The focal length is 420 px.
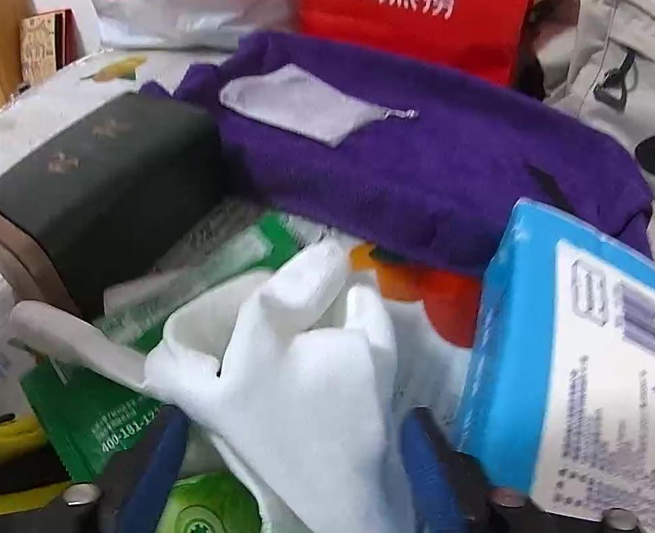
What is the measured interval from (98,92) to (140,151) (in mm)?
257

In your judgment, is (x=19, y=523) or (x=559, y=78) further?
(x=559, y=78)

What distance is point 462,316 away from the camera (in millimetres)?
200

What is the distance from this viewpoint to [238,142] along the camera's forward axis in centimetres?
21.5

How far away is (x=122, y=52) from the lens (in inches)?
16.49

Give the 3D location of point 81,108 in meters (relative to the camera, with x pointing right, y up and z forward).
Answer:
(-0.227, 0.155, 0.321)

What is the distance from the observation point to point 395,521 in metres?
0.10

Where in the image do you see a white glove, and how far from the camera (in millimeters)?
(307, 348), 106 millimeters

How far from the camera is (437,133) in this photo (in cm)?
30.9

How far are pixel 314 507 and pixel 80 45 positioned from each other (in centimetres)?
90.4

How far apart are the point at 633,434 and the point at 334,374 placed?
10.5 centimetres

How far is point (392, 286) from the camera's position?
208 millimetres

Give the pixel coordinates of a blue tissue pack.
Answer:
(576,361)

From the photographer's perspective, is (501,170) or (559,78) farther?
(559,78)

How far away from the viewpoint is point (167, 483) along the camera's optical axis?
3.30 inches

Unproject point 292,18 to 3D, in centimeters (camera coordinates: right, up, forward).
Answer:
(-3.4, 28.5, 41.3)

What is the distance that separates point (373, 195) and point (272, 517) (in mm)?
155

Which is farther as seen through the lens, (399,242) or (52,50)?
(52,50)

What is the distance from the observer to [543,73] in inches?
13.62
